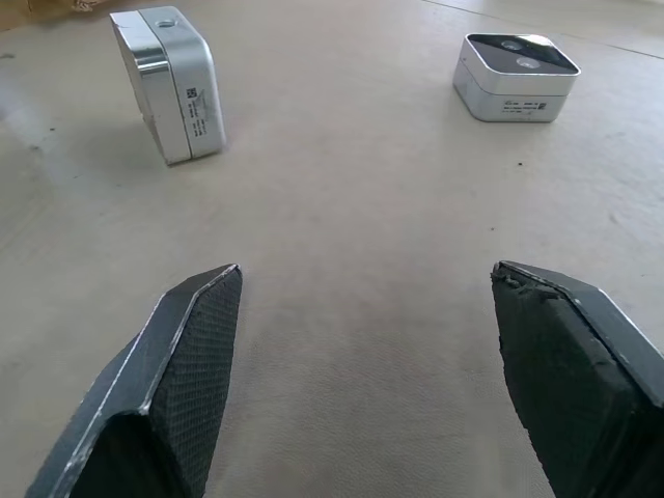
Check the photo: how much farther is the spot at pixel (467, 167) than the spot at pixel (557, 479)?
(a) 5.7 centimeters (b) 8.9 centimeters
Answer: b
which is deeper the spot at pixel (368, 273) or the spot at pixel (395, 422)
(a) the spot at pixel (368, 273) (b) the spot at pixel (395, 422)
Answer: a
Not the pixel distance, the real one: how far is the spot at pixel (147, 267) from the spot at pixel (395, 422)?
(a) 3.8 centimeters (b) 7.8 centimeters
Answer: b
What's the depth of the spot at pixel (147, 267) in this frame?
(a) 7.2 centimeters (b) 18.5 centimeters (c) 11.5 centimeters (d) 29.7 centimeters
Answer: c
